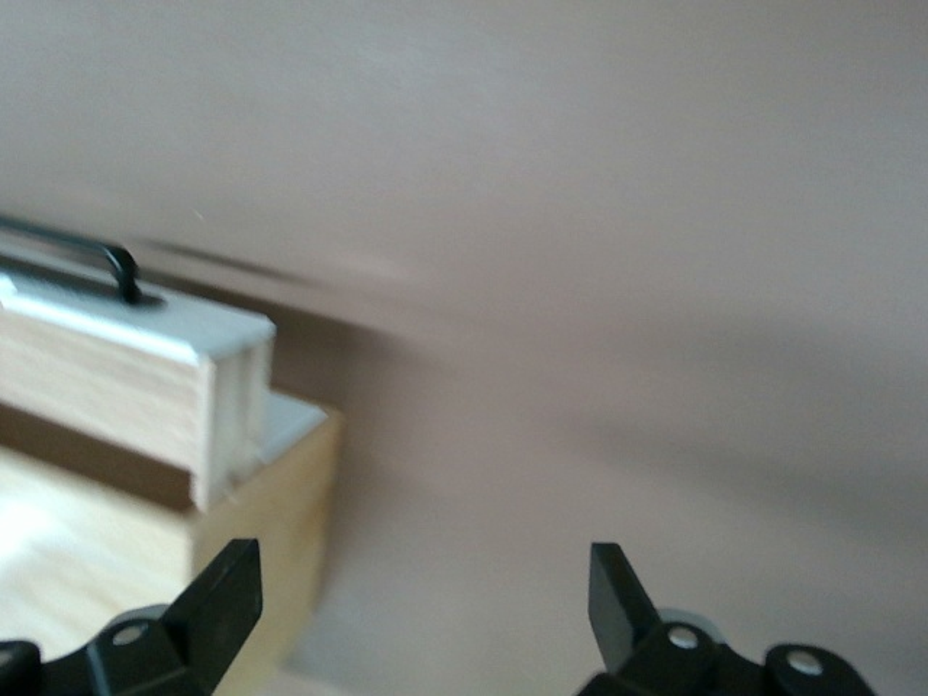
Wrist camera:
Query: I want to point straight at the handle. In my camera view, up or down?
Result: Up
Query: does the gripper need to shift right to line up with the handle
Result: No
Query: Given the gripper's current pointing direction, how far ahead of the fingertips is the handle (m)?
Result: Approx. 0.201 metres
